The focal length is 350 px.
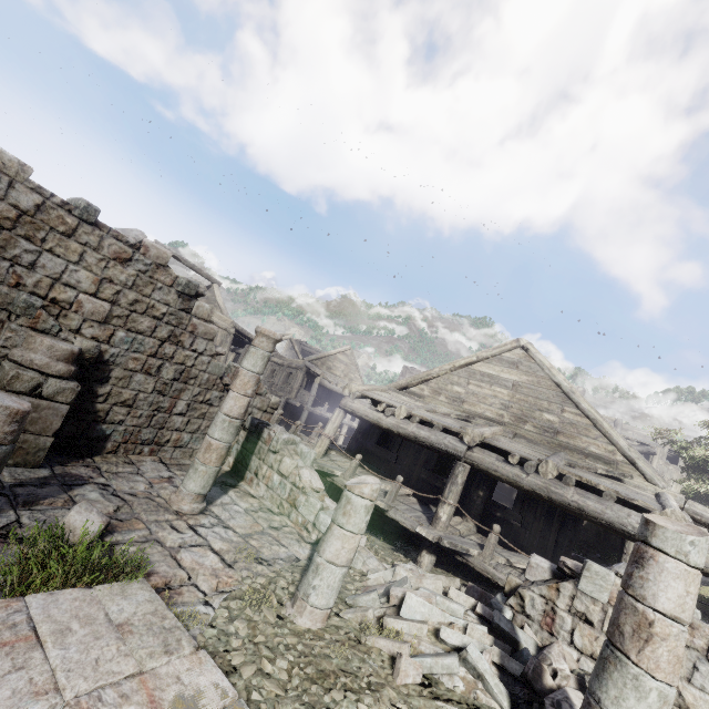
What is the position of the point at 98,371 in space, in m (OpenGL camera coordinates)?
(-5.40, -0.36, -7.46)

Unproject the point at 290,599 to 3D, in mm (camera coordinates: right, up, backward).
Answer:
(-969, -3731, -5391)

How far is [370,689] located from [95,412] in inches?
285

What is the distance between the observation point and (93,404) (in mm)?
7543

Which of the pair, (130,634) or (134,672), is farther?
(130,634)

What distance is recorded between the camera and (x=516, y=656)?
16.6ft

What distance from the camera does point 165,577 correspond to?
492 cm

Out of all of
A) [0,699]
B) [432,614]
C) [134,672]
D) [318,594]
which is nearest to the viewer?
[0,699]

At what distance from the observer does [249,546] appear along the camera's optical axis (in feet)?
22.1

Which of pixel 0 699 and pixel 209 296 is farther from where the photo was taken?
pixel 209 296

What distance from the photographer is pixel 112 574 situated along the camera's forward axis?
14.1 ft

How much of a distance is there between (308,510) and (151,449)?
4.21m

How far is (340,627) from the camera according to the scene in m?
5.12

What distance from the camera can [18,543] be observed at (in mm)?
4402

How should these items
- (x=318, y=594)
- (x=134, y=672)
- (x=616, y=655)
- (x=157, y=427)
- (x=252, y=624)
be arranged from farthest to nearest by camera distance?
(x=157, y=427) → (x=318, y=594) → (x=252, y=624) → (x=616, y=655) → (x=134, y=672)

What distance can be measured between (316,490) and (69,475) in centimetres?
509

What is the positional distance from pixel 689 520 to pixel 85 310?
14184 mm

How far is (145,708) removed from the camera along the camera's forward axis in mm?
2797

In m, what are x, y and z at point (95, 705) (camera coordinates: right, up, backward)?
(-1.94, -2.62, -2.65)

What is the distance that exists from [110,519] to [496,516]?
9.66 meters

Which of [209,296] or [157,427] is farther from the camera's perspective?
[209,296]

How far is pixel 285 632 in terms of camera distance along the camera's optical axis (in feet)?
15.3

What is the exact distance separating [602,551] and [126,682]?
2434cm
